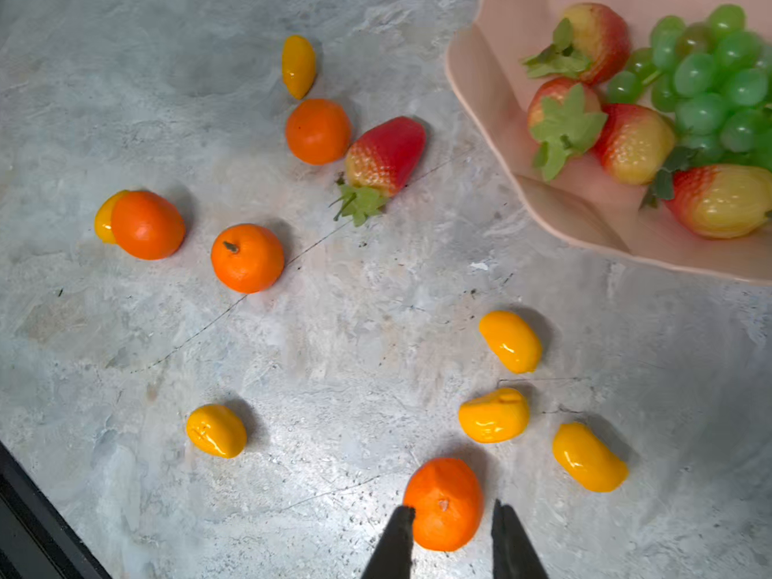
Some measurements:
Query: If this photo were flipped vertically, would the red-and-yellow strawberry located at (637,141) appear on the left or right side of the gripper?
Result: right
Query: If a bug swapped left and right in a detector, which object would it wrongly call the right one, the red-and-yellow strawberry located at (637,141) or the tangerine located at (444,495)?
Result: the tangerine
